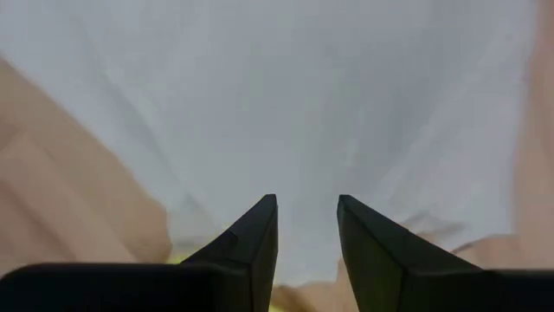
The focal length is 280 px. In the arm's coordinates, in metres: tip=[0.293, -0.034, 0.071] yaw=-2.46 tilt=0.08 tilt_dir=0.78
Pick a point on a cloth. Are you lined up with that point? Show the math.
Cloth: at (308, 100)
Going straight down, the gripper lands at: (305, 141)
Gap right in the picture ≈ 0.001 m
Gap up in the picture ≈ 0.026 m
Picture right, in the arm's axes = (cos(yaw), sin(yaw)) = (cos(-2.46), sin(-2.46)) = (-0.777, -0.630)
Picture up, in the arm's axes = (-sin(yaw), cos(yaw)) = (0.630, -0.777)
Move = gap right × picture right + gap up × picture up = 0.001 × (-0.777, -0.630) + 0.026 × (0.630, -0.777) = (0.016, -0.021) m
Goal = tip + move = (0.293, -0.034) + (0.016, -0.021) = (0.309, -0.055) m
Length of the move = √(0.016² + (-0.021)²) = 0.026 m
Lined up (within 0.02 m)? 0.026 ≥ 0.02, so no
